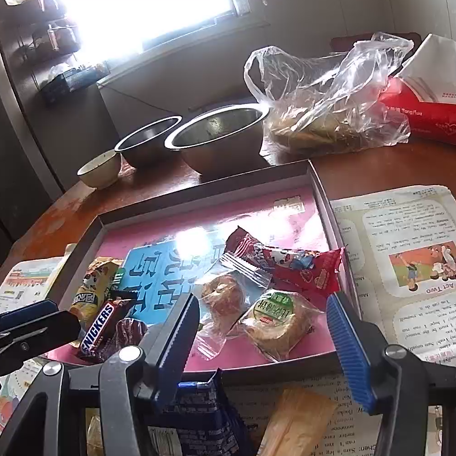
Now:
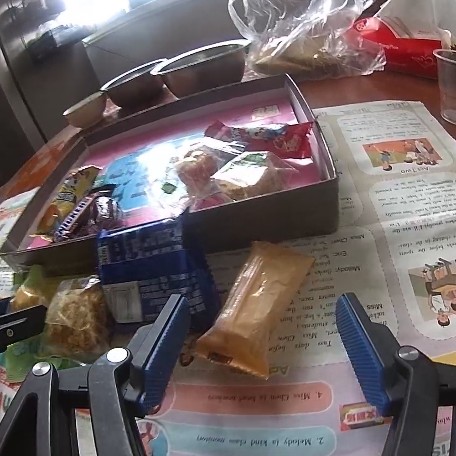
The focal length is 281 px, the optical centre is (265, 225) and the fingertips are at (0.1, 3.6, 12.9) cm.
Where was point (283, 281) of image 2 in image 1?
[309, 433]
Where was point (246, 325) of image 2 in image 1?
out of view
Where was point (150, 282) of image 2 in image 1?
[189, 432]
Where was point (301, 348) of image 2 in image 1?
out of view
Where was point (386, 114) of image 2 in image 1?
[412, 208]
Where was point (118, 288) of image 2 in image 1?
[158, 431]
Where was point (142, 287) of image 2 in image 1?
[181, 435]
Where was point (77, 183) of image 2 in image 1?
[97, 282]
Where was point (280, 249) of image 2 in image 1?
[305, 393]
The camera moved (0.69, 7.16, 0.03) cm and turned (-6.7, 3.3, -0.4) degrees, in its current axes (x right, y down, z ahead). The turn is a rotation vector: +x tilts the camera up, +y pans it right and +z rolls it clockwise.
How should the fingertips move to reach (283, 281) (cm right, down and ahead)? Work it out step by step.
In image 1: (309, 433)
Lens distortion: too large to triangulate
Depth ≈ 13.4 cm
Right of the camera = (x - centre x) * depth / focal length = (283 - 265) * 13.4 / 281 = 0.9 cm
Down from the camera = (y - centre y) * depth / focal length = (281 - 225) * 13.4 / 281 = 2.7 cm
From the fingertips = (right, down, depth) - fingertips = (0.9, 2.7, 13.4) - (0.1, 3.6, 12.9) = (0.8, -0.9, 0.5) cm
Would the fingertips close on that exact spot? maybe
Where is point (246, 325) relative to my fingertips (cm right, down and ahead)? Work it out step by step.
In image 1: out of view, so can't triangulate
Depth ≈ 11.7 cm
Right of the camera ≈ -0.8 cm
Down from the camera ≈ 4.4 cm
From the fingertips = (right, down, depth) - fingertips = (-0.8, 4.4, 11.7) - (0.1, 3.6, 12.9) = (-0.9, 0.8, -1.2) cm
Would the fingertips close on that exact spot? yes
